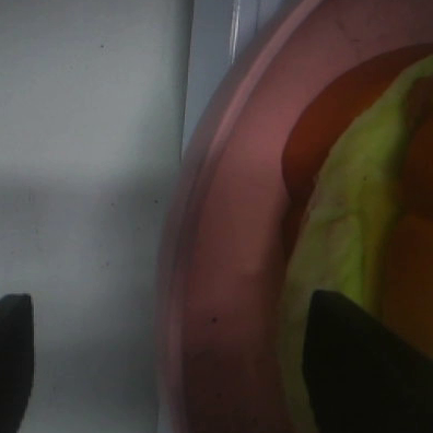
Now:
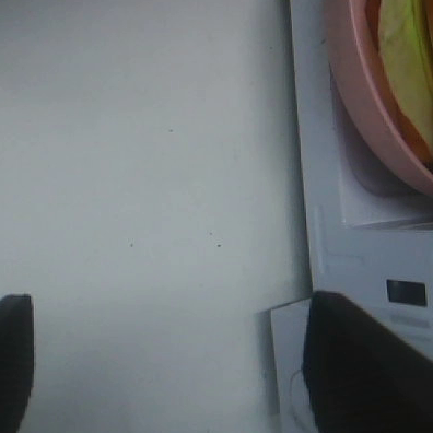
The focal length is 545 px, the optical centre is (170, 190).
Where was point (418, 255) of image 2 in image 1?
out of view
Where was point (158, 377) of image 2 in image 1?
out of view
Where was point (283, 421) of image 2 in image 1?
out of view
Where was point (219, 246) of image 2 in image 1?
out of view
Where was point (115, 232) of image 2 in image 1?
out of view
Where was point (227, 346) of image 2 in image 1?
out of view
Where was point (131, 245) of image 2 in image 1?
out of view
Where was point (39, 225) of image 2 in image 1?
out of view
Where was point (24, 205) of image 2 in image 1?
out of view
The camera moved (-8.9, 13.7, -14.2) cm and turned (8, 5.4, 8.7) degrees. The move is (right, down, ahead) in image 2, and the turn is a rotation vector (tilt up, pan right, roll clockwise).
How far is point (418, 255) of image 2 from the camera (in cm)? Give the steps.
Same point in image 1: out of view, so can't triangulate
Depth ≈ 23.3 cm
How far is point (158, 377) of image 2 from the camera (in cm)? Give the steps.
Same point in image 1: out of view, so can't triangulate
Depth ≈ 29.9 cm
